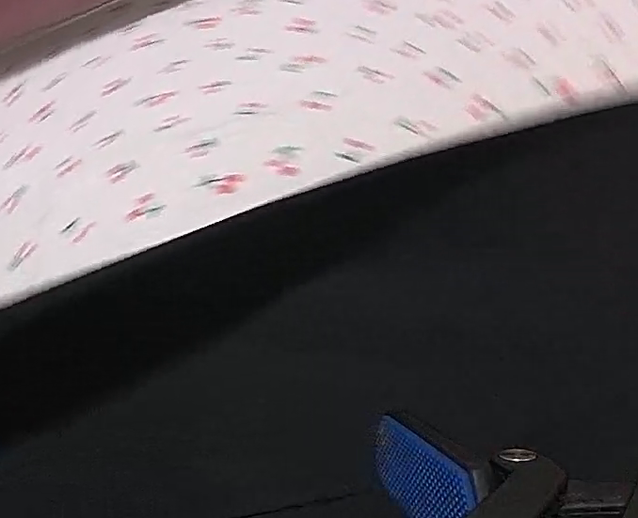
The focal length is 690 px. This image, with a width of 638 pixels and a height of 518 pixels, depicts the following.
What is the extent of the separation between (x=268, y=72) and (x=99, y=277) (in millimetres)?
129

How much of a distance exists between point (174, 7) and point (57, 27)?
8.6 centimetres

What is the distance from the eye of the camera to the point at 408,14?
0.324 metres

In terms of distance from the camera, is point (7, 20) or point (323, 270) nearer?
point (323, 270)

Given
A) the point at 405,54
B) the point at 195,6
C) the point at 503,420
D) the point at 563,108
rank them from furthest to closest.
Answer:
the point at 195,6 → the point at 405,54 → the point at 563,108 → the point at 503,420

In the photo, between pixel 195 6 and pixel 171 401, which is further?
pixel 195 6

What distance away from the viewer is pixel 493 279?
0.707 feet

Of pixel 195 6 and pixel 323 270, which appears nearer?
pixel 323 270

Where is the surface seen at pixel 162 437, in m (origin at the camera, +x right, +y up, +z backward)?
(-0.046, -0.055, -0.203)

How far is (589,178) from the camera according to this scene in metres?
0.233

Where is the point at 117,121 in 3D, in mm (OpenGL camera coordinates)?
(-95, 66, -317)

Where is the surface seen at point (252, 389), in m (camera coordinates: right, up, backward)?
(-0.019, -0.040, -0.208)

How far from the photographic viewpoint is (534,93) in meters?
0.269

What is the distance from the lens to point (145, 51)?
0.356 m

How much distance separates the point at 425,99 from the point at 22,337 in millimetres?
185

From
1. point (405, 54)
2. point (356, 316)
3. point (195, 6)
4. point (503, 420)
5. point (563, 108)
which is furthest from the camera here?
point (195, 6)

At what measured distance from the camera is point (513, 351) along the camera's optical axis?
0.649ft

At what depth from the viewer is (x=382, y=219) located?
24.0 cm

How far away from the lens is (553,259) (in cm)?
21.5

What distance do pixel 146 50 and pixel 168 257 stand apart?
0.159m

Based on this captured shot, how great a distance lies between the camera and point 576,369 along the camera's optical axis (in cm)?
18.9

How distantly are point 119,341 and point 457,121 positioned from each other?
152 millimetres

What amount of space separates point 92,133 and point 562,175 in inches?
8.35
